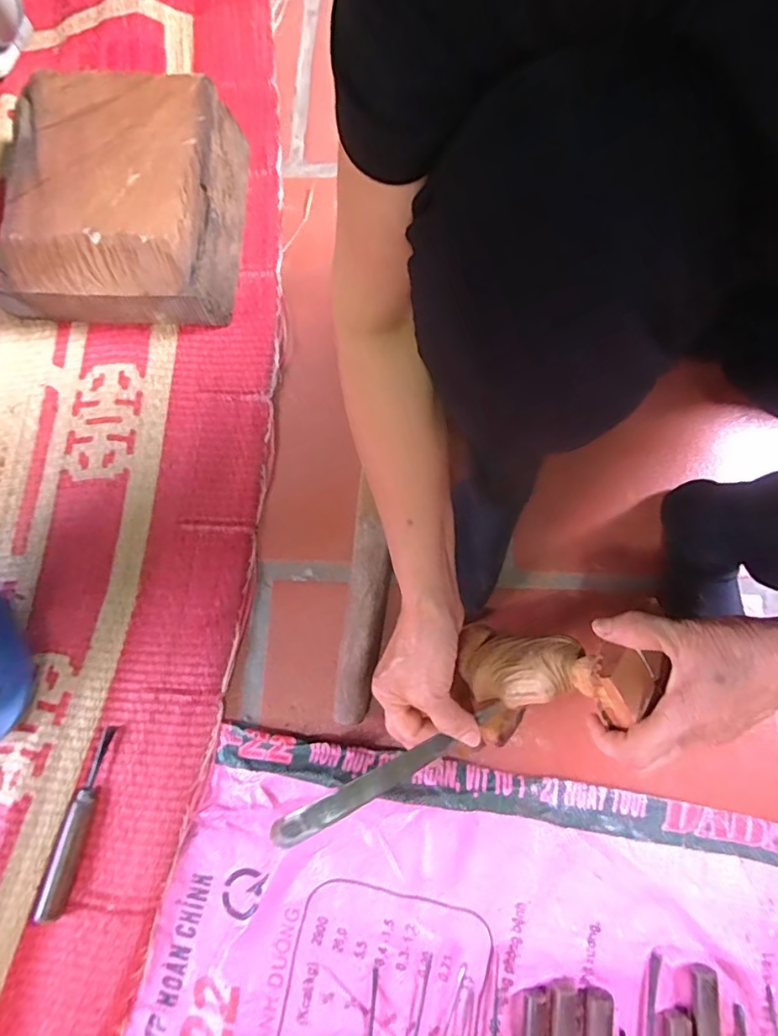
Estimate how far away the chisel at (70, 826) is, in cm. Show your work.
Edge pixels: (109, 727), (43, 925)
Physical size ~ 19.5 cm
Size in the image = sqrt((109 - 43)**2 + (925 - 727)**2) = 209 px
Focal length ~ 540 px
Depth = focal length * physical size / size in the image = 540 * 19.5 / 209 = 50.4 cm
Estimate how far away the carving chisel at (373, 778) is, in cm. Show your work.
Edge pixels: (271, 840), (505, 710)
Physical size ~ 20.4 cm
Size in the image = sqrt((505 - 271)**2 + (840 - 710)**2) = 268 px
Depth = focal length * physical size / size in the image = 540 * 20.4 / 268 = 41.1 cm
